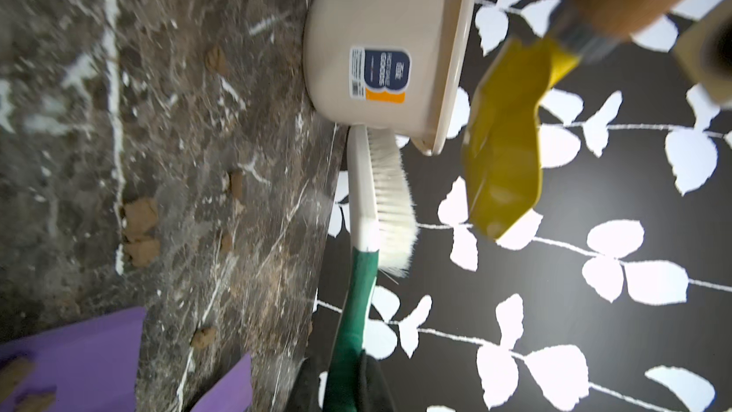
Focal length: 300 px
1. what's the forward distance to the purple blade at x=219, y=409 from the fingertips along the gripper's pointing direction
0.117 m
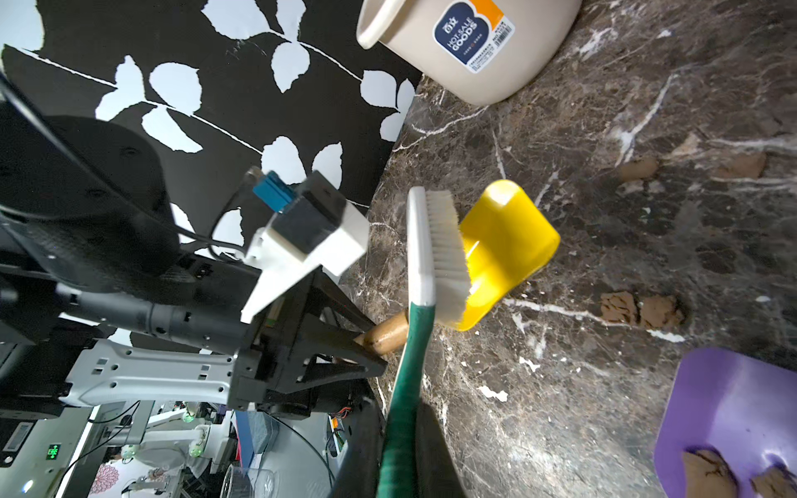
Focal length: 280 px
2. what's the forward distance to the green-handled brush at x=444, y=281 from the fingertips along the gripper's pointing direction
0.040 m
